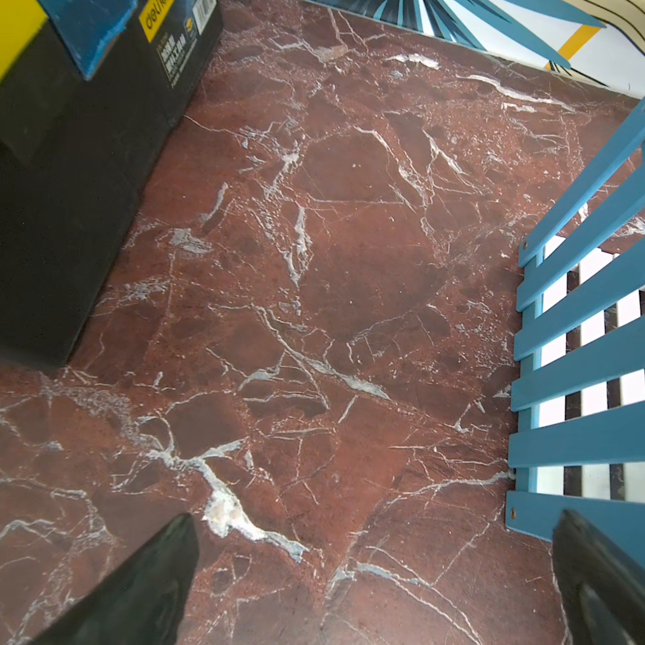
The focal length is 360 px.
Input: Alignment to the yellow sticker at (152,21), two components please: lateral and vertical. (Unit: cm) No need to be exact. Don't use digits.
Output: Fifteen centimetres left; fifteen centimetres up.
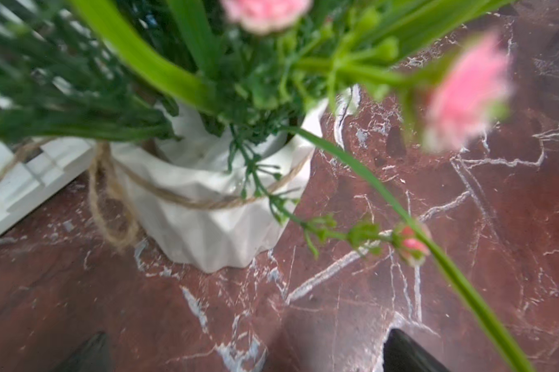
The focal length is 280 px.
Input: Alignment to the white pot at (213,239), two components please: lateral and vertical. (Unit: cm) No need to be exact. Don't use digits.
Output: One centimetre left; two centimetres up.
